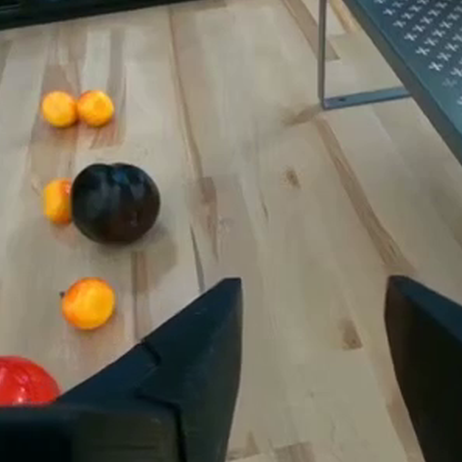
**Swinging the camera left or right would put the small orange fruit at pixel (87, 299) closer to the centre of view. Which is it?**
left

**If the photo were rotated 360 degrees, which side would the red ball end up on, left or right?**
left

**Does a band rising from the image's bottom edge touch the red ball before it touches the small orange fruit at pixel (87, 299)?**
yes

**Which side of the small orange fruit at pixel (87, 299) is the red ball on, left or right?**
left

